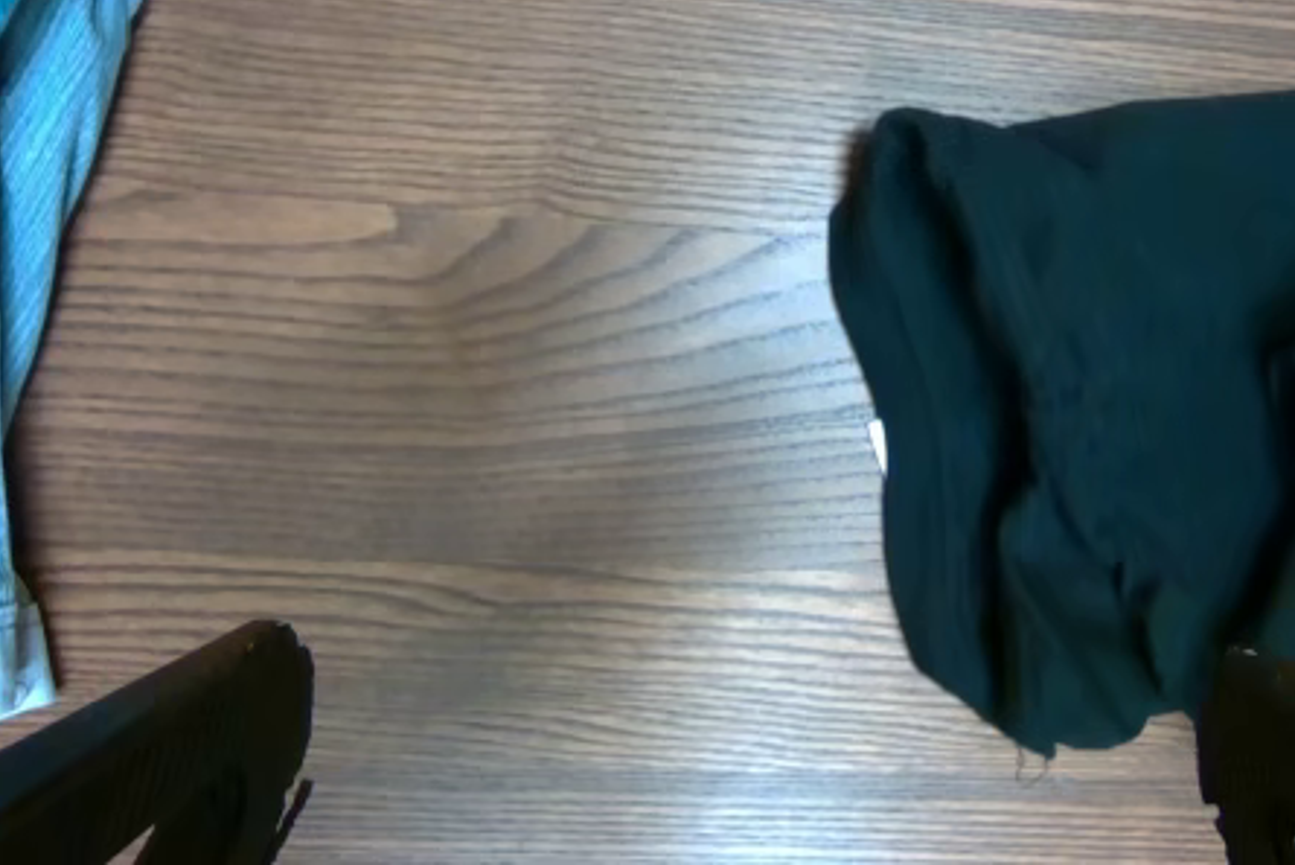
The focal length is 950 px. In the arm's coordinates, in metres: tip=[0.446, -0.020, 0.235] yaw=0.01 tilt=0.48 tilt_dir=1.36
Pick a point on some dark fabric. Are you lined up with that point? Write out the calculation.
Dark fabric: at (1273, 330)
Spot straight below the gripper: (682, 442)
Gap right in the image ≈ 0.220 m
Gap up in the image ≈ 0.043 m
Image right, in the arm's axes = (cos(yaw), sin(yaw)) = (cos(0.01), sin(0.01)) = (1.000, 0.010)
Image up, in the arm's axes = (-sin(yaw), cos(yaw)) = (-0.010, 1.000)
Move = gap right × image right + gap up × image up = 0.220 × (1.000, 0.010) + 0.043 × (-0.010, 1.000) = (0.220, 0.045) m
Target = tip + move = (0.446, -0.020) + (0.220, 0.045) = (0.666, 0.025) m
Length of the move = √(0.220² + 0.045²) = 0.225 m
Lined up (within 0.02 m)? 0.225 ≥ 0.02, so no
